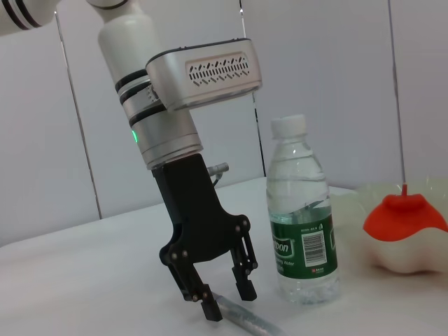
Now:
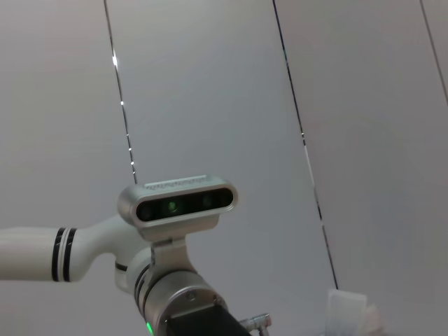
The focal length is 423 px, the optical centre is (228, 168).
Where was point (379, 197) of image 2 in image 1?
[308, 50]
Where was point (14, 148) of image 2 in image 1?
out of view
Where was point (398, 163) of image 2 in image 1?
[330, 14]
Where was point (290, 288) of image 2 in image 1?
[218, 139]
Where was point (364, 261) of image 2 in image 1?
[287, 114]
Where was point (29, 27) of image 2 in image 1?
out of view
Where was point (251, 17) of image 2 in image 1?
out of view
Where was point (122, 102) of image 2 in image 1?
out of view
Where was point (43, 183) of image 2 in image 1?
out of view
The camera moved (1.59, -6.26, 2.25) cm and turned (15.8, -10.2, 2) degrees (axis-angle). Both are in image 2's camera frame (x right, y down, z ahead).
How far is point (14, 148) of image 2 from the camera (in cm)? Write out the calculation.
Match in image 1: out of view, so can't triangulate
Estimated depth ≈ 81.3 cm
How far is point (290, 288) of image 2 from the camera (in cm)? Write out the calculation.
Match in image 1: (218, 139)
Lens distortion: small
Without the rotation = (218, 139) rotated by (-15.8, 10.2, -2) degrees = (296, 257)
Parallax in y = 257 − 288 = -31 px
Pixels from centre = 257 − 168 = 89 px
Depth = (focal length × move down − pixels from centre × move ahead) / parallax = (423 × (-6.26) − 89 × 2.25) / (-31) = (-2647.98 − 200.25) / (-31) = -2848.23 / (-31) = 91.9 cm
